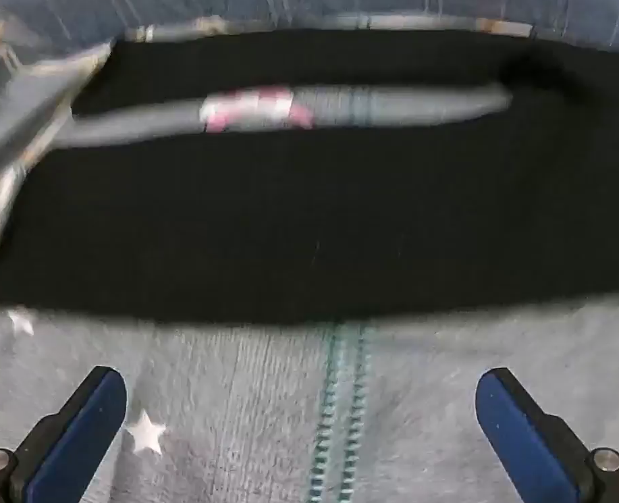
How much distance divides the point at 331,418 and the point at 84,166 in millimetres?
180

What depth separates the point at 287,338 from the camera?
0.489 feet

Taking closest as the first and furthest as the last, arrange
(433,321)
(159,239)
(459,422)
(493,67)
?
(459,422), (433,321), (159,239), (493,67)

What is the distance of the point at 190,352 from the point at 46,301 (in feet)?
0.250

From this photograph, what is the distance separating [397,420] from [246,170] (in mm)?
128

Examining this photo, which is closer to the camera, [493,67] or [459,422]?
[459,422]

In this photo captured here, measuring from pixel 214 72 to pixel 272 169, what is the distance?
11.5 centimetres

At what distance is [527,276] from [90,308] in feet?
0.603

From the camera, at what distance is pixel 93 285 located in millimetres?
163

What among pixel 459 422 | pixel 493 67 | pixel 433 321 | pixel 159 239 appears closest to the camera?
pixel 459 422

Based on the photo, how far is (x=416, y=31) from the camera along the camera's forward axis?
265 millimetres

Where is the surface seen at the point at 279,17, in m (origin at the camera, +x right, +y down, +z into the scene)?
(-0.028, -0.228, 0.358)

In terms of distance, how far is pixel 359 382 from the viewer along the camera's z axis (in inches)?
5.50

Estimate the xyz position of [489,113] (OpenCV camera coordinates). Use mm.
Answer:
(99, -75, 204)

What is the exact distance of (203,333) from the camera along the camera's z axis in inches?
5.95

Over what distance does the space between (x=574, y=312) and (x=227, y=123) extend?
0.665ft

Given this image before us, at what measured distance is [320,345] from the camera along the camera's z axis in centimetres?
14.7

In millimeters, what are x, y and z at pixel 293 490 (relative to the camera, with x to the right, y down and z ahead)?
(-5, 80, 122)

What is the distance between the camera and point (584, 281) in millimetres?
154

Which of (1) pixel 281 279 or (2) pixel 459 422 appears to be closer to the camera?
(2) pixel 459 422

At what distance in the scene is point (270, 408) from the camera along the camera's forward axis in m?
0.136

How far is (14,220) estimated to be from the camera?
0.184 meters

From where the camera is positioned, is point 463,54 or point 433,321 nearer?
point 433,321
